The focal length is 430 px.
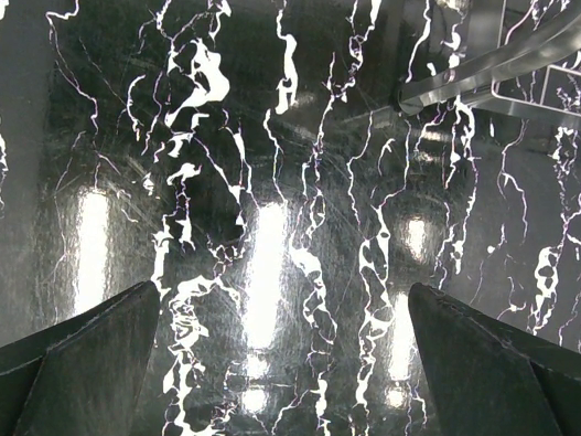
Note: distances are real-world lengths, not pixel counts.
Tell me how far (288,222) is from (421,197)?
0.11 m

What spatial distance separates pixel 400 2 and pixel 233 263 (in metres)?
0.22

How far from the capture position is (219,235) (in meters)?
0.29

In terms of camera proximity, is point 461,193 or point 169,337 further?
point 461,193

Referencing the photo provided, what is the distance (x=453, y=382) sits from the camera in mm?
109

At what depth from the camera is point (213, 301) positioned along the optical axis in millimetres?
295

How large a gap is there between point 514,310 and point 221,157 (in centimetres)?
27.4

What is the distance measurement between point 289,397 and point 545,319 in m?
0.23

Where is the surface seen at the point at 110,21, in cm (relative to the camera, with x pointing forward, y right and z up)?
(26.6, -11.0, 12.0)

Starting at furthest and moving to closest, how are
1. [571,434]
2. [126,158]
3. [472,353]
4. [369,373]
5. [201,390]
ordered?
[369,373]
[201,390]
[126,158]
[472,353]
[571,434]

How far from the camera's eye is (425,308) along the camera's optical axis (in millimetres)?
132

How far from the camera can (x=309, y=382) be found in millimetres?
318

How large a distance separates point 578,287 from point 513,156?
0.453ft

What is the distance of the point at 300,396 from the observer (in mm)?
317

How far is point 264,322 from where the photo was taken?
30.5 centimetres

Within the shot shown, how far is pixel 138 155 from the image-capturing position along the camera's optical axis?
0.904 ft

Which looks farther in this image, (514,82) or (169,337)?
(514,82)

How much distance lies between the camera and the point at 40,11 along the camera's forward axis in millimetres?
256

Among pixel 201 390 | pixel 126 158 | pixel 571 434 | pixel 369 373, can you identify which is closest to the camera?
pixel 571 434

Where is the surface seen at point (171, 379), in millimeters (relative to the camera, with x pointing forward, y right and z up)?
(292, -82, -111)

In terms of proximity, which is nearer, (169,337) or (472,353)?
(472,353)

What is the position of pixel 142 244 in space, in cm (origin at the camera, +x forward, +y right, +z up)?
(28.1, -9.7, -1.7)

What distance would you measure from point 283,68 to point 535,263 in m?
0.26
